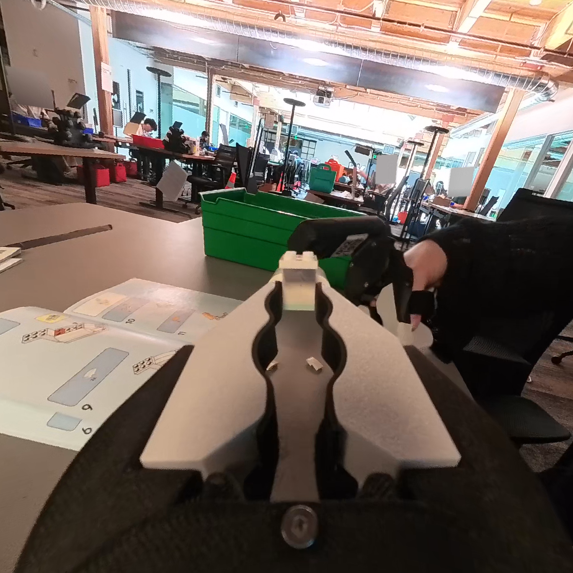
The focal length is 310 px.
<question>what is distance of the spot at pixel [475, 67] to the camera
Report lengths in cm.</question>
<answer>481.6</answer>
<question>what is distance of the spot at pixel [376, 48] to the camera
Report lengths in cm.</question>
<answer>505.2</answer>
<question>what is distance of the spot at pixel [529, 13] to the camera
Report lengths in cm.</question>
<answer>459.1</answer>
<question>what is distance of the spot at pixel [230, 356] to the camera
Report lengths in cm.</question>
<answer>8.9</answer>
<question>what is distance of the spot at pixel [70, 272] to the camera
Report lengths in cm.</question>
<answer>40.4</answer>
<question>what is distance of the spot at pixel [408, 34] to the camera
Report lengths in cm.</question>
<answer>518.7</answer>
